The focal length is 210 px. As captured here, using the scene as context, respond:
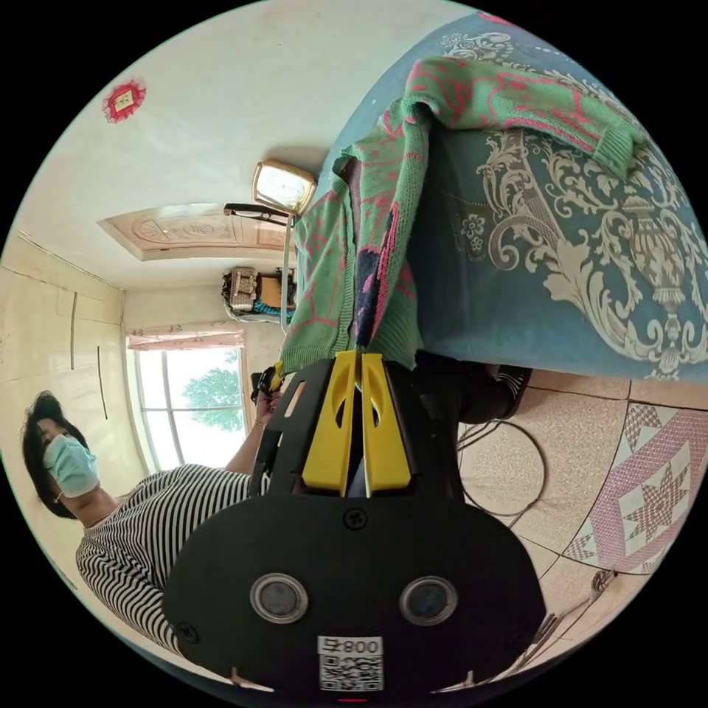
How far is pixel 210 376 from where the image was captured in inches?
126.03

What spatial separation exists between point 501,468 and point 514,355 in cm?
75.0

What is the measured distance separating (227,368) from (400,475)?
13.180 ft

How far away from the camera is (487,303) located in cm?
22.7

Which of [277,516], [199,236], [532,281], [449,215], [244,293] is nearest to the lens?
[277,516]

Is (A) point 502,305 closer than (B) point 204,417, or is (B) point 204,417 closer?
(A) point 502,305

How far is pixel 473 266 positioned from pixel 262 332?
3640 mm

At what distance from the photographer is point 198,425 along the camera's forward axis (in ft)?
10.428

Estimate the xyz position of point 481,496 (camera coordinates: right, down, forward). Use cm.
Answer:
(57.4, 63.5, 73.1)

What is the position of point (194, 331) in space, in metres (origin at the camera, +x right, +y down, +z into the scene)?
(-2.713, -0.463, 2.809)

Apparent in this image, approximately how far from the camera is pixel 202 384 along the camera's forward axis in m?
3.159

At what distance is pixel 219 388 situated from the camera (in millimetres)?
3307

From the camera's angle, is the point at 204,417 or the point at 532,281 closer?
the point at 532,281

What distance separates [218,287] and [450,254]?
381.3cm

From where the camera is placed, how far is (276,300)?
277.5 cm

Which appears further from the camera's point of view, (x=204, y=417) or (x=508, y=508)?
(x=204, y=417)

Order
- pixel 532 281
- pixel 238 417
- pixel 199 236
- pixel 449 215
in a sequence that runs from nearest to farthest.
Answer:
1. pixel 532 281
2. pixel 449 215
3. pixel 199 236
4. pixel 238 417

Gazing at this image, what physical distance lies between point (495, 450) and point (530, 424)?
19.6cm

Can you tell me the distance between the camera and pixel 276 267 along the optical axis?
8.440ft

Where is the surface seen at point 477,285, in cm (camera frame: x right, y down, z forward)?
(15.9, -9.8, 23.7)

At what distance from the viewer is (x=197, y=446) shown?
10.412 feet

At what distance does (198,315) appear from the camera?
9.425 ft

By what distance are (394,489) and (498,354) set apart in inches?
10.06
